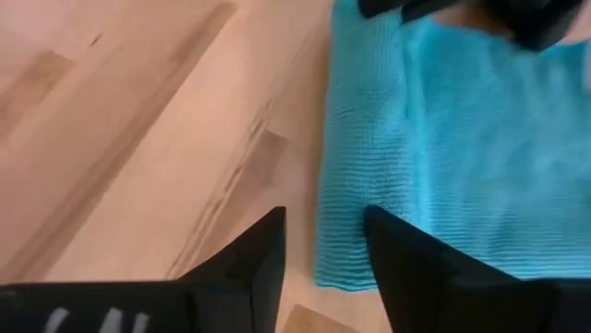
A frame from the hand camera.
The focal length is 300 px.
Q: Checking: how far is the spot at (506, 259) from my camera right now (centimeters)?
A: 12.8
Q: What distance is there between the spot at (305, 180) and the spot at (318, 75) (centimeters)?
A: 5.8
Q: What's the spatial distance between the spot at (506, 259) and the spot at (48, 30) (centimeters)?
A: 22.9
